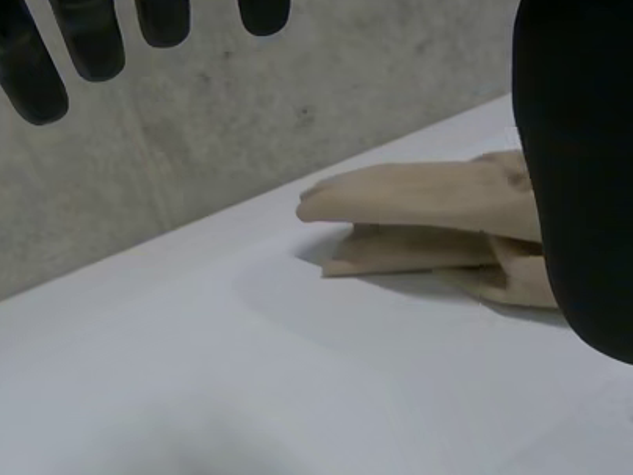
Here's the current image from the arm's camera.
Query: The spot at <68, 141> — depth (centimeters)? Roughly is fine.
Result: Approximately 64 centimeters.
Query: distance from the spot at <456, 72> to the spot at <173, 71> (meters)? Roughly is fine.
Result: It's about 0.42 meters.
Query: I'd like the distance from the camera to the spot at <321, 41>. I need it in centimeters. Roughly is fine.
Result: The spot at <321, 41> sits about 78 centimeters away.
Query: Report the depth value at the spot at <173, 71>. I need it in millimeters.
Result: Depth: 688 millimeters.
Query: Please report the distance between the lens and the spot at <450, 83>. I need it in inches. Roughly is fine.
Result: 35 inches.
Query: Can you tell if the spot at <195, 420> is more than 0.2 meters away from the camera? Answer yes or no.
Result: yes
